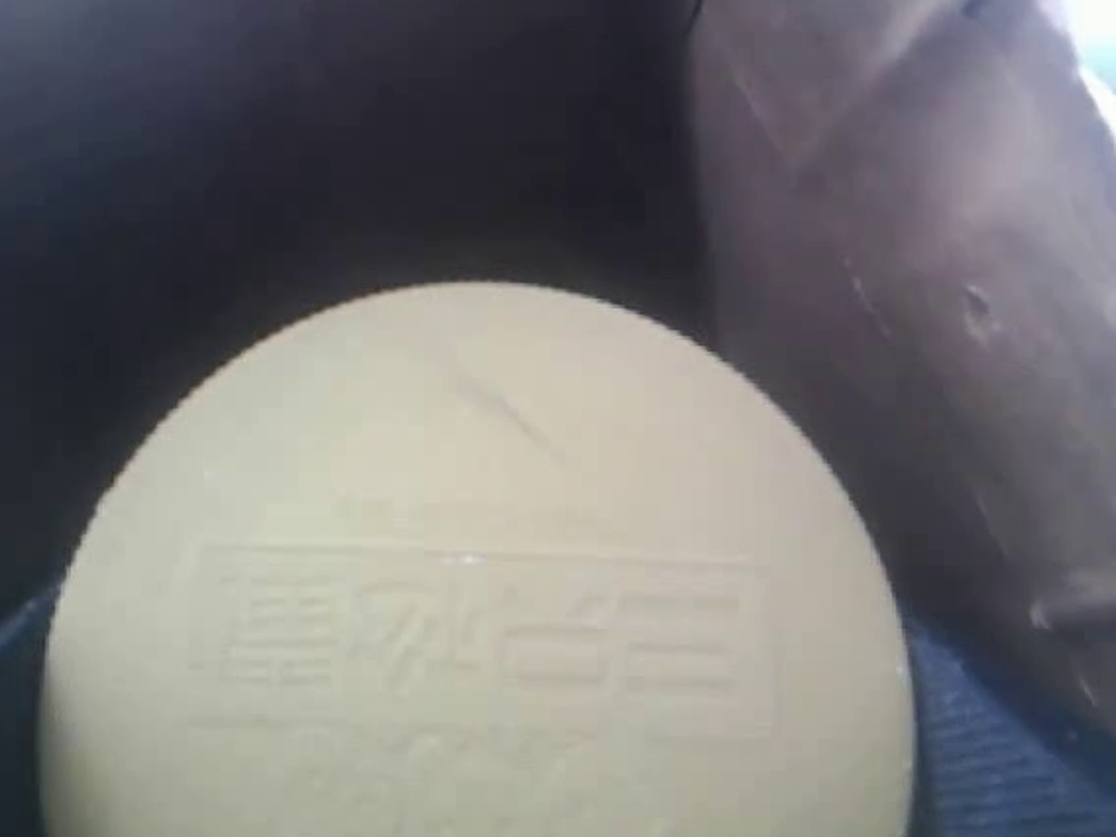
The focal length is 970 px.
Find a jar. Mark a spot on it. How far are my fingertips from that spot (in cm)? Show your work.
Where the fingertips would meet: at (480, 654), depth: about 12.0 cm
Jar: at (478, 617), depth: about 7.7 cm
Ahead = object depth - fingertip depth = 7.7 - 12.0 = -4.3 cm
Right of the fingertips: about 0.0 cm
Down from the fingertips: about -1.4 cm
Straight-line distance = sqrt(ahead^2 + right^2 + down^2) = sqrt((-4.3)^2 + 0.0^2 + (-1.4)^2) = 4.5 cm
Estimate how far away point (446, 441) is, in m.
0.084
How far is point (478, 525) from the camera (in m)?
0.081
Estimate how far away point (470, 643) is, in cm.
7.6
